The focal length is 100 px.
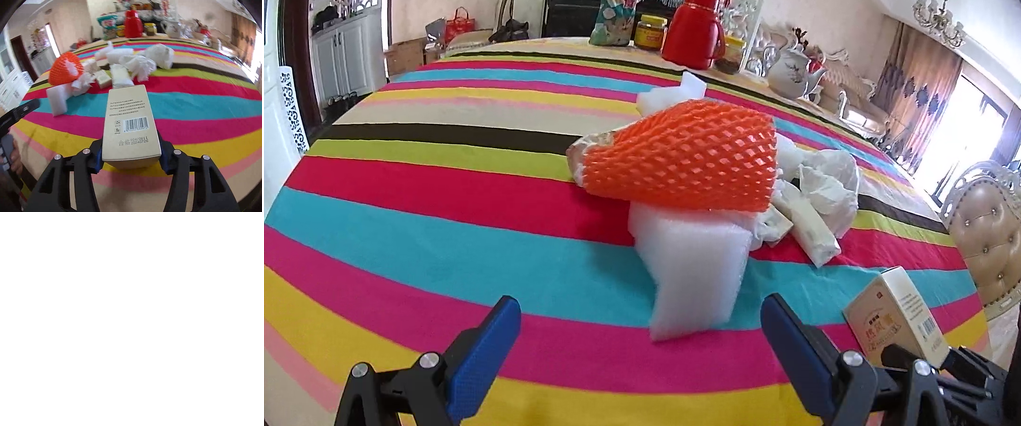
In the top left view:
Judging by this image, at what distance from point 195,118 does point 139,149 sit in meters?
0.122

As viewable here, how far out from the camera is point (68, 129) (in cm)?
16.3

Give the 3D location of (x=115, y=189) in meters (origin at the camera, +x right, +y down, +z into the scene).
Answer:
(-0.020, 0.102, 0.094)

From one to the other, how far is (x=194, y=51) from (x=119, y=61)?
0.396m

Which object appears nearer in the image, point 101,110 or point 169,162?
point 169,162

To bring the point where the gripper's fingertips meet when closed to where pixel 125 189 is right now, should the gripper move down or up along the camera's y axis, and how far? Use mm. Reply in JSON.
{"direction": "down", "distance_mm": 64}

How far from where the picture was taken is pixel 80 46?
294.5 cm

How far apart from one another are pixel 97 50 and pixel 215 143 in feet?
2.132

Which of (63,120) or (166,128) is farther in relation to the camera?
(63,120)

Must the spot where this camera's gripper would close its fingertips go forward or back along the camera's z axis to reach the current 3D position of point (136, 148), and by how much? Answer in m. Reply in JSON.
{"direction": "back", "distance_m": 0.049}

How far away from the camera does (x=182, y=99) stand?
0.577 feet

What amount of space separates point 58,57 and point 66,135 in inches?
7.19

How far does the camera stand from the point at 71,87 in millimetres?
202

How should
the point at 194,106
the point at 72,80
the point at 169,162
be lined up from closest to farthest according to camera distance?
1. the point at 169,162
2. the point at 194,106
3. the point at 72,80

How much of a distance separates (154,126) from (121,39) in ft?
2.453

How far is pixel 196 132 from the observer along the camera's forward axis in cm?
12.9

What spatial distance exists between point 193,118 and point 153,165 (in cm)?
10.0

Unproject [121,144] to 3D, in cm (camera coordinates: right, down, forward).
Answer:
(-0.9, 3.3, 8.4)

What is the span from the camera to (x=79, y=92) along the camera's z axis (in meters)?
0.217

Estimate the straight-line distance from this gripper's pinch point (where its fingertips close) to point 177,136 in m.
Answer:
0.066

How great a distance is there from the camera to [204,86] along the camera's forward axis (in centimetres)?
19.3

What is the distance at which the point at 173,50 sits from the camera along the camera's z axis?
37.4cm

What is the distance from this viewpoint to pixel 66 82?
7.39 inches

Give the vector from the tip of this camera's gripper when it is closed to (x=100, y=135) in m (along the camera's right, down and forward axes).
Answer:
(-0.050, 0.008, 0.021)

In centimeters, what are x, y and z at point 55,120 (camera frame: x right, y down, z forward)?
(-17.5, 3.0, 18.3)

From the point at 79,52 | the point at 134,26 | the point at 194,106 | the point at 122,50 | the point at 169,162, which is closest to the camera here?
the point at 169,162

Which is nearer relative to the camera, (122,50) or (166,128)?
(166,128)
